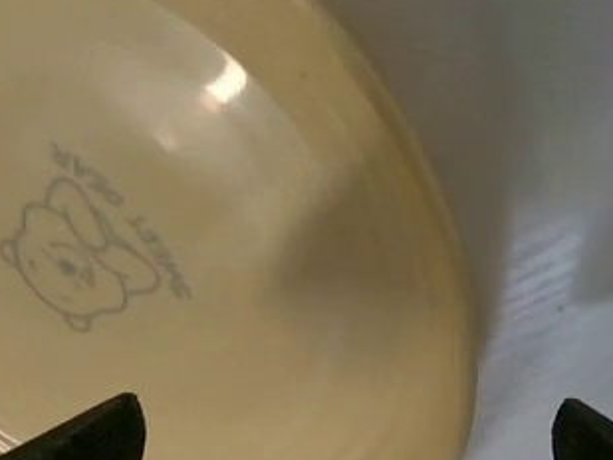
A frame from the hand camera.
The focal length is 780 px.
What's the depth to the spot at (445, 371) in cm? -> 16.1
What's the depth to the spot at (183, 6) in cm? -> 14.9
What's the depth to the spot at (280, 427) in cm? -> 19.7
